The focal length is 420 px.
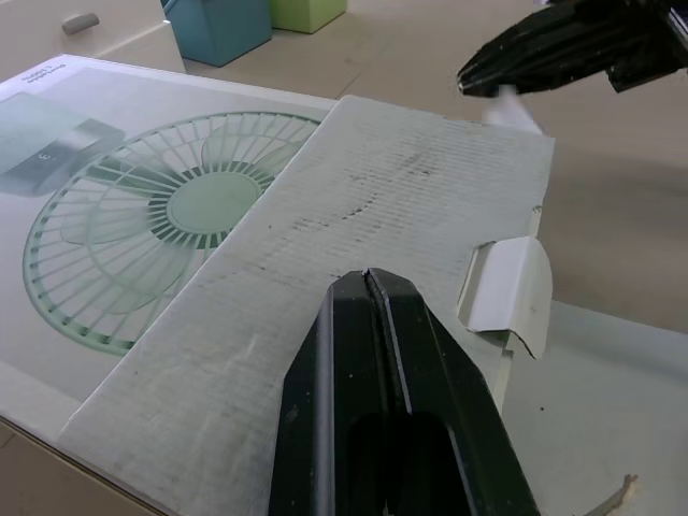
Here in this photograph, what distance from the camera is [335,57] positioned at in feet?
1.302

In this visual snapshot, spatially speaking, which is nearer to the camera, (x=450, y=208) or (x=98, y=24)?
(x=450, y=208)

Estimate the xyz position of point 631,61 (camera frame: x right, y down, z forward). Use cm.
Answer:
(11.6, -7.9, 17.1)

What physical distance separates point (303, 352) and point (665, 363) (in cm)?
17.2

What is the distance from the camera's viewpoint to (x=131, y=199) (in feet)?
0.432

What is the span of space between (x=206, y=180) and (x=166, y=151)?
2.5cm

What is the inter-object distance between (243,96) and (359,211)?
0.292 ft

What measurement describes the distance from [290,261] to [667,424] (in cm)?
15.8

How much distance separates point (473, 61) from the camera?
0.186 meters

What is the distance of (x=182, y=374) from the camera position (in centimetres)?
8.8

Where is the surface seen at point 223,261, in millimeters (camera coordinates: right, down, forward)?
(-32, 1, 110)

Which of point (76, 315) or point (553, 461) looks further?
point (553, 461)

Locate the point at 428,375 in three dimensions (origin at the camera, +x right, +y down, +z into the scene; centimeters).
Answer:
(1.3, 1.8, 6.4)

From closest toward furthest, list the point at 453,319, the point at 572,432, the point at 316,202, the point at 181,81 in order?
the point at 453,319
the point at 316,202
the point at 572,432
the point at 181,81

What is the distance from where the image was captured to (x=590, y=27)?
0.167 m

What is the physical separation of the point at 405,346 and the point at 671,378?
0.538 feet

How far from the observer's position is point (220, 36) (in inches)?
14.24

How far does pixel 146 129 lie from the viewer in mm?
160

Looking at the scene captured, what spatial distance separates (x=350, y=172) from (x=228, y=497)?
0.097 metres

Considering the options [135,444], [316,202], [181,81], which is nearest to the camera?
[135,444]

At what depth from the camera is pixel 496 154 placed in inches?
5.69

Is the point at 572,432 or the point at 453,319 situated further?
the point at 572,432

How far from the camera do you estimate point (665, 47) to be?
0.537 ft
